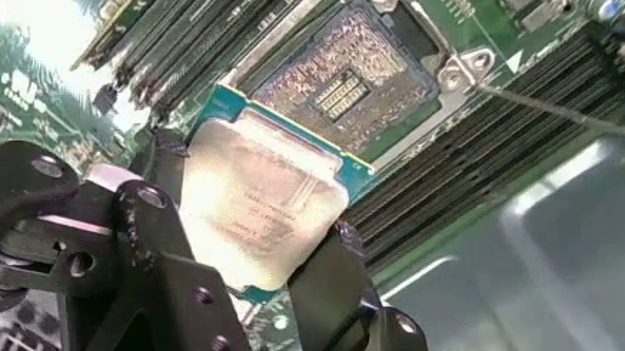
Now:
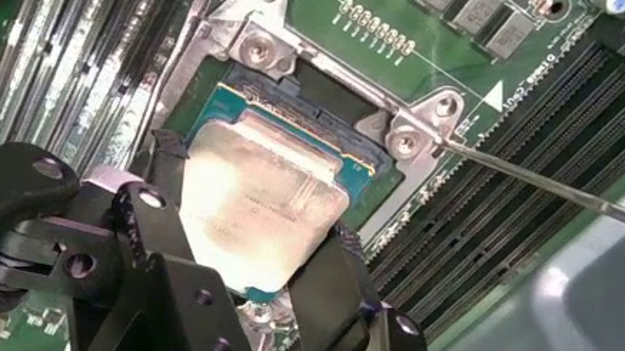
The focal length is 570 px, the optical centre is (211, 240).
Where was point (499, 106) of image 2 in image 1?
[515, 69]
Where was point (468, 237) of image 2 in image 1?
[473, 159]
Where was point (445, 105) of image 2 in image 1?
[482, 59]
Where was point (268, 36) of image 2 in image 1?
out of view
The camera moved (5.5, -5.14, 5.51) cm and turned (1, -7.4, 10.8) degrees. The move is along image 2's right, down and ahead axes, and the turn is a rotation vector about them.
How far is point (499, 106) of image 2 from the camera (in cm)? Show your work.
In image 1: (515, 69)
Lens distortion: small
Corrected for the turn = (515, 69) rotated by (-1, 7.4, -10.8) degrees = (574, 2)
Parallax in y = 2 − 106 = -104 px
Pixels from centre = 2 − 240 = -238 px
Depth = (focal length × move down − pixels from centre × move ahead) / parallax = (570 × (-5.14) − (-238) × 5.51) / (-104) = (-2929.8 − (-1311.38)) / (-104) = -1618.42 / (-104) = 15.6 cm
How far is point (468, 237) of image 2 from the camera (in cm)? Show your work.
In image 1: (473, 159)
Lens distortion: small
Corrected for the turn = (473, 159) rotated by (-1, 7.4, -10.8) degrees = (546, 106)
Parallax in y = 106 − 237 = -131 px
Pixels from centre = 106 − 240 = -134 px
Depth = (focal length × move down − pixels from centre × move ahead) / parallax = (570 × (-5.14) − (-134) × 5.51) / (-131) = (-2929.8 − (-738.34)) / (-131) = -2191.46 / (-131) = 16.7 cm
